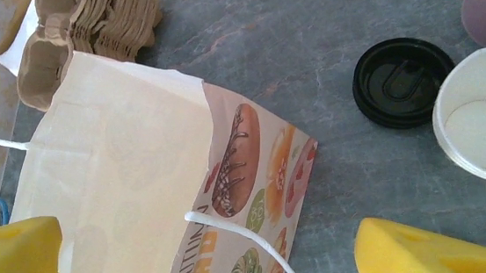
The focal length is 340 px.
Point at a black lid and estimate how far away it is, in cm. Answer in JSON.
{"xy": [401, 73], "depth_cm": 35.1}
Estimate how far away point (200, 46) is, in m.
0.517
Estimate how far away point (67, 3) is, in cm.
47.9
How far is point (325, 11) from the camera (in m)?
0.435
